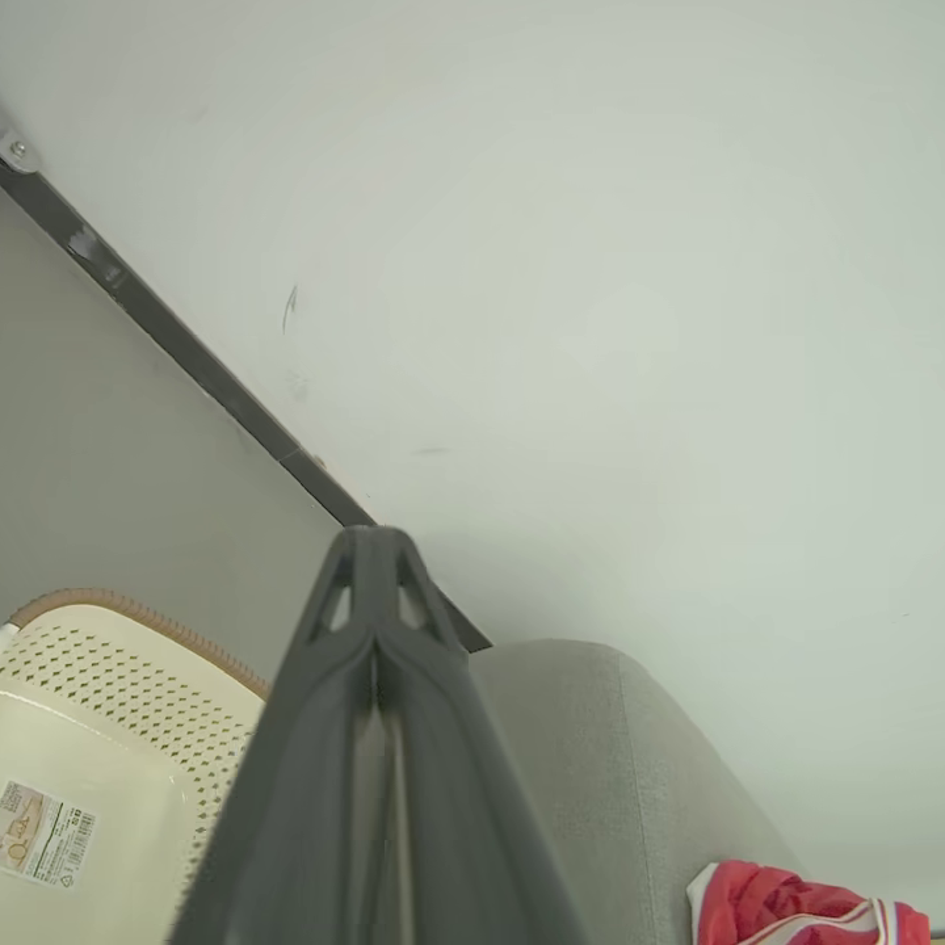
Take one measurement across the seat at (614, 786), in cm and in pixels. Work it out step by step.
Real size ≈ 29.6 cm
Opposite edges: (518, 643), (686, 891)
Apparent size = sqrt((686 - 518)^2 + (891 - 643)^2) = 300 px
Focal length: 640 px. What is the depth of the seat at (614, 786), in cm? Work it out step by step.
Depth = focal length * real size / apparent size = 640 * 29.6 / 300 = 63.1 cm
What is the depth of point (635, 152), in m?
0.624
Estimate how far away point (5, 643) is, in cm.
38.3
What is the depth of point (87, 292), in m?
0.766
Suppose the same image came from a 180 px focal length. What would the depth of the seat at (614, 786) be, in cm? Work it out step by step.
Depth = focal length * real size / apparent size = 180 * 29.6 / 300 = 17.8 cm
